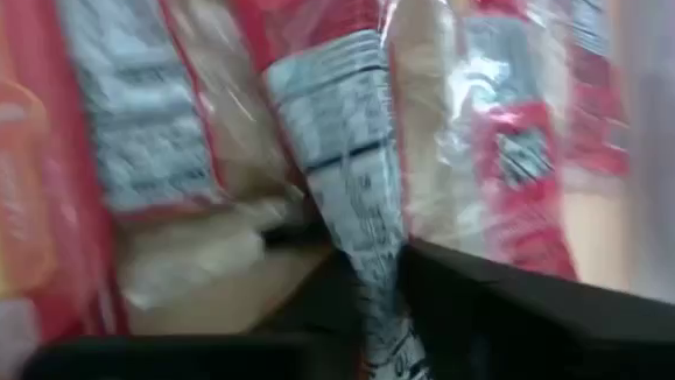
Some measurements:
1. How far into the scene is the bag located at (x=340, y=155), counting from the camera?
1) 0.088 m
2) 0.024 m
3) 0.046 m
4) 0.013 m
1
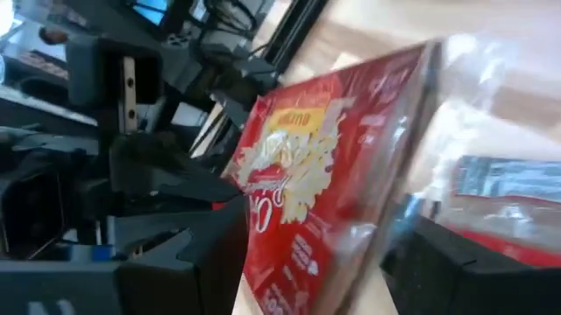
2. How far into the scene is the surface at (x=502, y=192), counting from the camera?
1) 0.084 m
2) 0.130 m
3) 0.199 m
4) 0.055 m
3
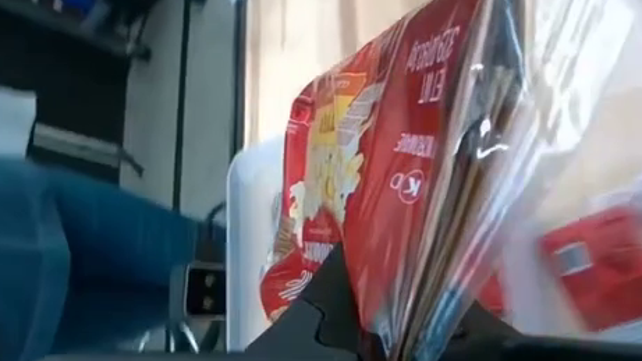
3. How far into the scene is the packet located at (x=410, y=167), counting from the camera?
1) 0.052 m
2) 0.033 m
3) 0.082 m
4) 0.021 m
3
